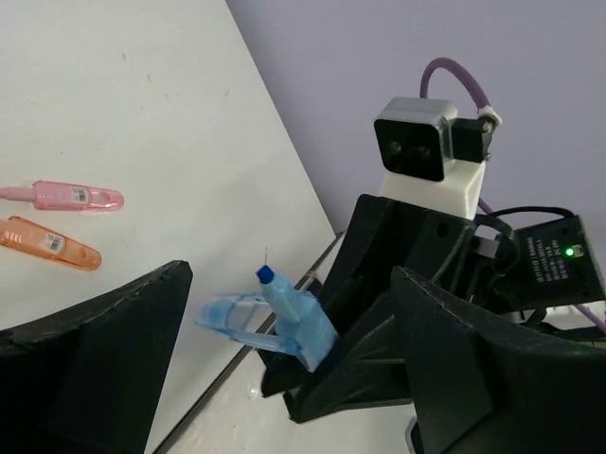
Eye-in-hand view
depth of pixel <282, 235>
No need to be exact.
Answer:
approx. 63 centimeters
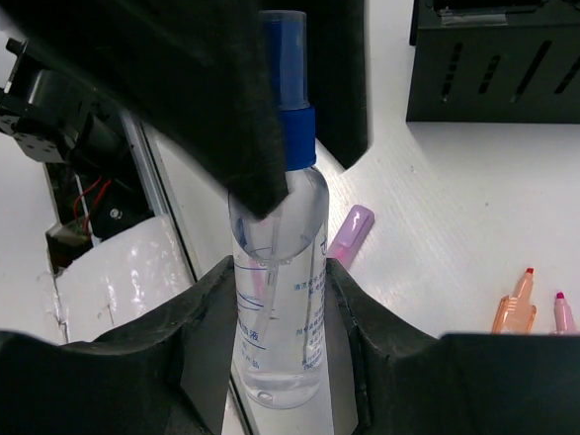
depth of pixel <355, 274>
No need to be exact.
Answer:
approx. 37 centimeters
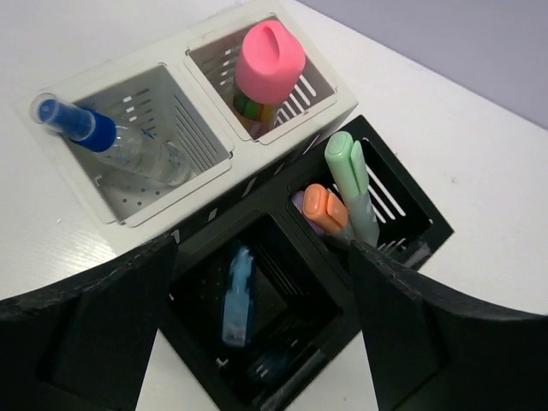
depth of pixel <443, 353>
No need to be exact.
Answer:
approx. 7 centimeters
